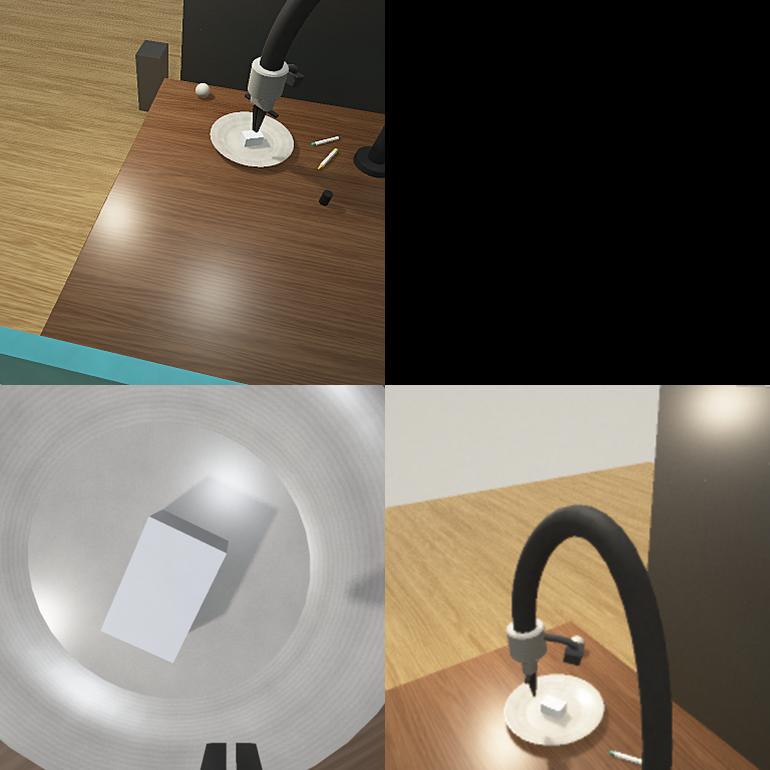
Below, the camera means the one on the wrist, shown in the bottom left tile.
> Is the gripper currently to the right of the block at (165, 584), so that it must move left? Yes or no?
yes
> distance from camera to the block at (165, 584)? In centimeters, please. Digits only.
13.9
